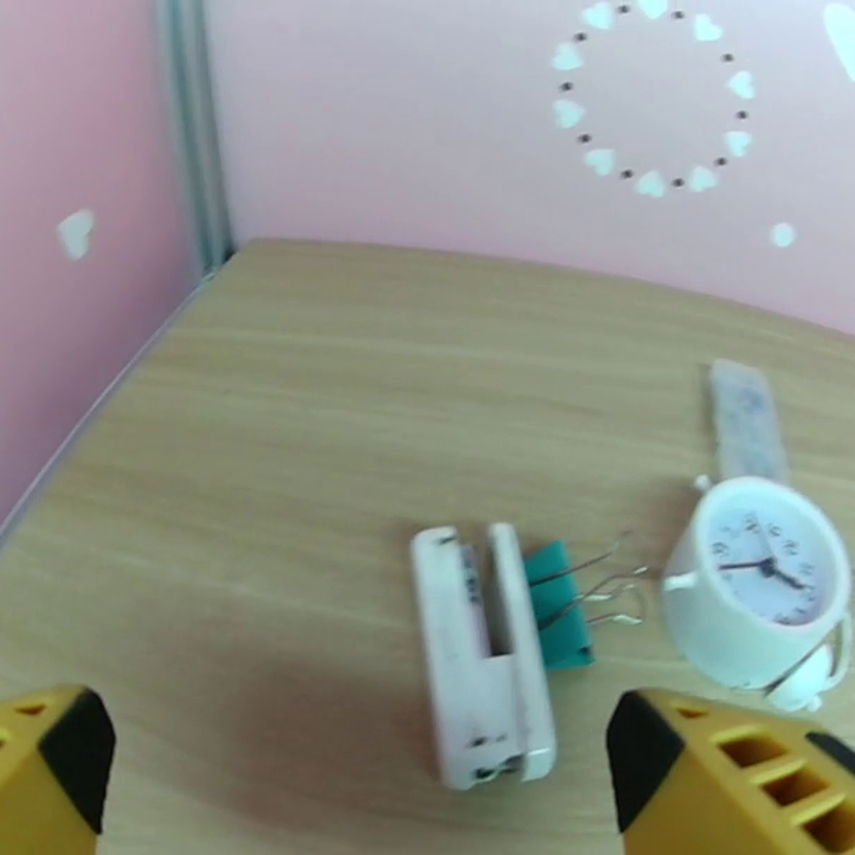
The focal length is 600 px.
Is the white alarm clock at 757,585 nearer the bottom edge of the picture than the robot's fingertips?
no
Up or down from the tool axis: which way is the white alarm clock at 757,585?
down
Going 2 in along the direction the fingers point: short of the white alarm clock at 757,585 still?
yes
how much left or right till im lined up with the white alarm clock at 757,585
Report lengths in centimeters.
15.9 cm to the right
